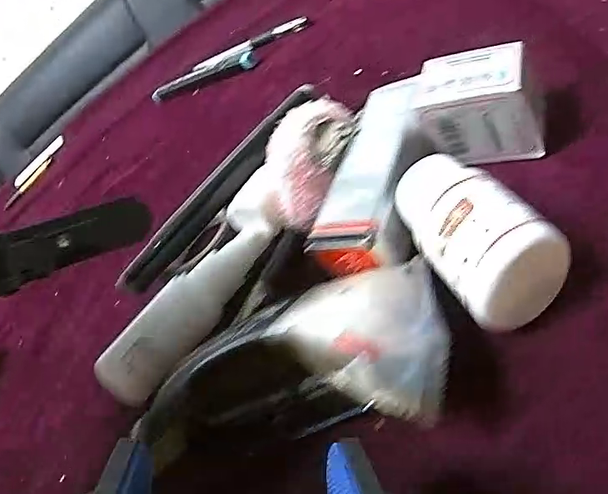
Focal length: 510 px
(1) What depth would a depth sensor at the camera report for the point at 341,138?
Solution: About 20.6cm.
(2) What depth would a depth sensor at the camera report for the point at 411,24?
Solution: About 30.7cm.
(3) What depth would a depth sensor at the camera report for the point at 422,452?
Solution: About 13.9cm.
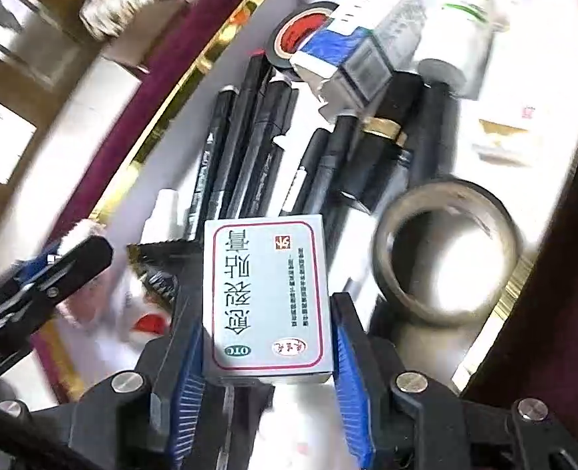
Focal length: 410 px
(4) What depth would a depth sensor at the camera report for the white medicine box near 267,297?
Solution: About 10.7cm.
(5) What depth would a depth sensor at the camera report for the point at 381,301?
Solution: About 15.5cm.
(6) What depth would a depth sensor at the camera report for the point at 33,17?
Solution: About 215.6cm.
